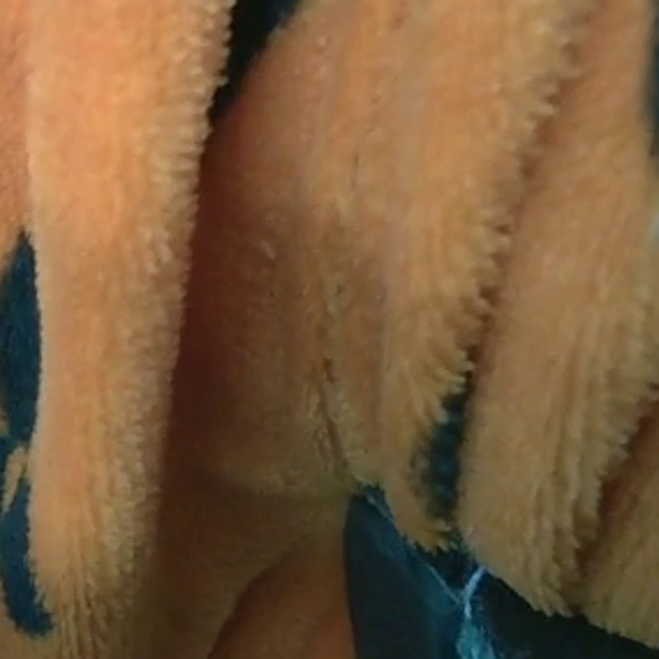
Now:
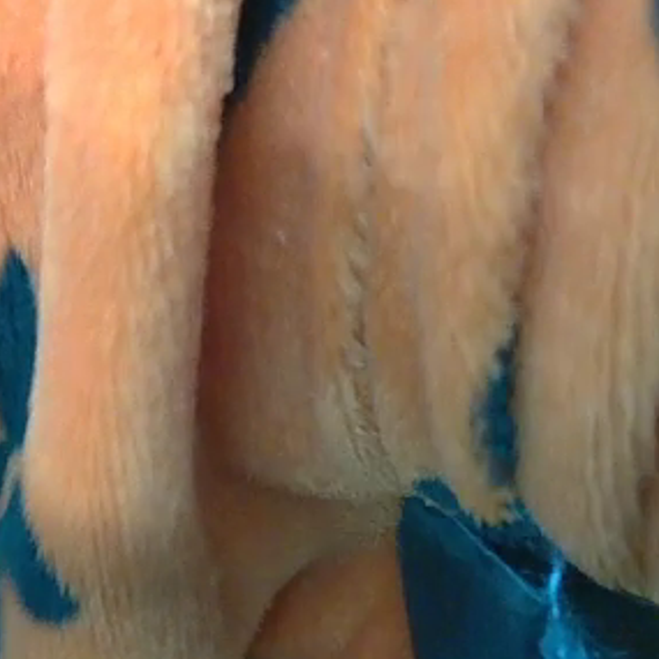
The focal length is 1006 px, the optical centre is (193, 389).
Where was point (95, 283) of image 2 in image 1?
moved
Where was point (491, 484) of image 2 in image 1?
moved
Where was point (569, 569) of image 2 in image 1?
on the gripper
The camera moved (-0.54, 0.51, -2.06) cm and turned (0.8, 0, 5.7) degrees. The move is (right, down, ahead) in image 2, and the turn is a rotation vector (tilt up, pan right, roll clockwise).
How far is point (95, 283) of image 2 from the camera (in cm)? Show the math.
In image 1: it moved, so can't triangulate
Estimated depth ≈ 11.3 cm
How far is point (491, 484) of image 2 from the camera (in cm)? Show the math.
In image 1: it moved, so can't triangulate
Estimated depth ≈ 11.1 cm
